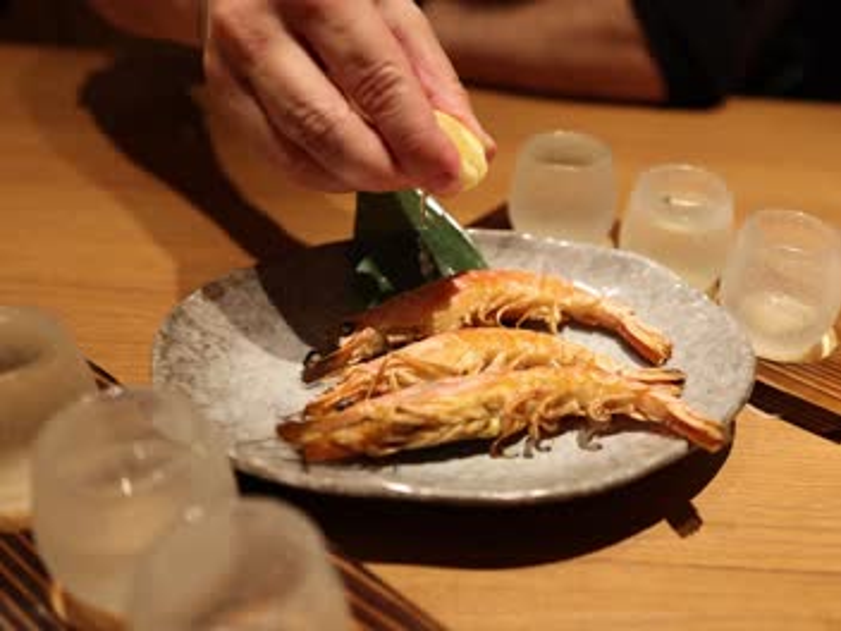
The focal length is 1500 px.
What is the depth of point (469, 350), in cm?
54.5
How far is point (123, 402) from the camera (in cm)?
45.3
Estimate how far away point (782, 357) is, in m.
0.593
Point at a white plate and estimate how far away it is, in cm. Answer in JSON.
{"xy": [316, 297], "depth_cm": 58.8}
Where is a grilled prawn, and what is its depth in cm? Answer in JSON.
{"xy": [493, 412], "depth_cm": 51.1}
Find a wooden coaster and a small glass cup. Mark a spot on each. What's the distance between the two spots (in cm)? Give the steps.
Wooden coaster: at (830, 376), depth ≈ 58.0 cm
Small glass cup: at (120, 486), depth ≈ 43.6 cm
Difference in the image plane ≈ 23.4 cm
Depth difference = 58.0 - 43.6 = 14.4 cm
Distance = sqrt(difference in the image plane^2 + depth difference^2) = sqrt(23.4^2 + 14.4^2) = 27.5 cm
